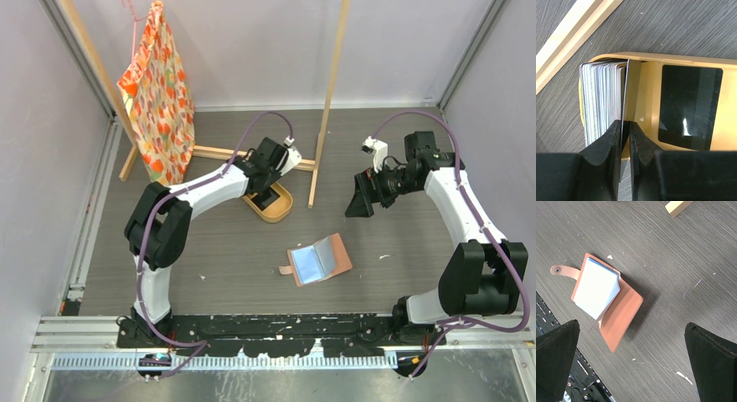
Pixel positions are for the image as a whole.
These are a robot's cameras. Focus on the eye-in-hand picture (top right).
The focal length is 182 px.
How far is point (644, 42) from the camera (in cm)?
18.2
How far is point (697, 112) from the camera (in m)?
0.172
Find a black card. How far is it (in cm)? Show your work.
Position in the image: (689, 107)
Opposite edges: (660, 105), (716, 109)
Size in the image = √((716 − 660)² + (109 − 105)²) = 56 px
Physical size ≈ 5.2 cm
Distance = focal length × physical size / size in the image = 182 × 5.2 / 56 = 16.9 cm
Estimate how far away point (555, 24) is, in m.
0.227
